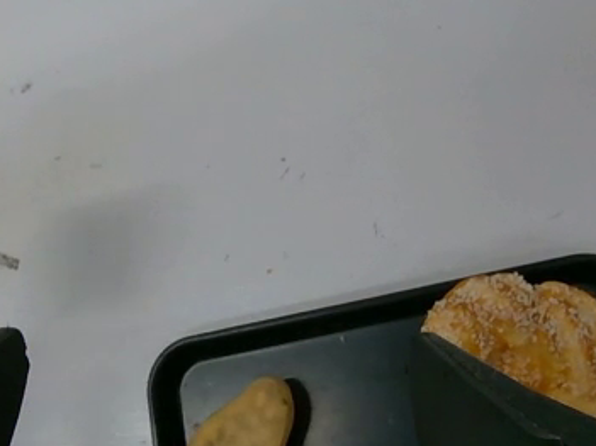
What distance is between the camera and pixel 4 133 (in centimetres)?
60.4

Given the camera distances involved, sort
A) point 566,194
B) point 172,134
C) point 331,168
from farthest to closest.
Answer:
point 172,134 > point 331,168 > point 566,194

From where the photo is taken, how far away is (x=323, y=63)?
0.550m

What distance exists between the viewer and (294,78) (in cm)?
55.2

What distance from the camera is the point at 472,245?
48.1 cm

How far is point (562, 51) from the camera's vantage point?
1.670ft

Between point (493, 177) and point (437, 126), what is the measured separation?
0.057 m

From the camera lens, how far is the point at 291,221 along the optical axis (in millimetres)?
516

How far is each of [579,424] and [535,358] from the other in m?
0.311

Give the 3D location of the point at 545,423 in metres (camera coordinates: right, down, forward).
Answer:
(0.033, 0.027, 0.092)

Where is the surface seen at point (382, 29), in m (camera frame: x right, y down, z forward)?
(0.066, -0.154, 0.547)

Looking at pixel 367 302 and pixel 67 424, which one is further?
pixel 67 424

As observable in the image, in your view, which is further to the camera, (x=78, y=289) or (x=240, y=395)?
(x=78, y=289)

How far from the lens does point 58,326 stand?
534 millimetres

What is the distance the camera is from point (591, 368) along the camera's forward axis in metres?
0.366

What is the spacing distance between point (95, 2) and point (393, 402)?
44.9 centimetres

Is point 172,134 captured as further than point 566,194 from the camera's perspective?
Yes

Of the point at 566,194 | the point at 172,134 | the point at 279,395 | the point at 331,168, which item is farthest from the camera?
the point at 172,134

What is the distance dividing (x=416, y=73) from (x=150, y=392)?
0.315m

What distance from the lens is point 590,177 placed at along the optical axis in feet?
1.567

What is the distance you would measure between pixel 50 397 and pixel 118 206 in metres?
0.167

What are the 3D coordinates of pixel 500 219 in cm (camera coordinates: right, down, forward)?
(14.1, -0.2, 48.2)

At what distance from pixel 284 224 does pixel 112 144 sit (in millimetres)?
175
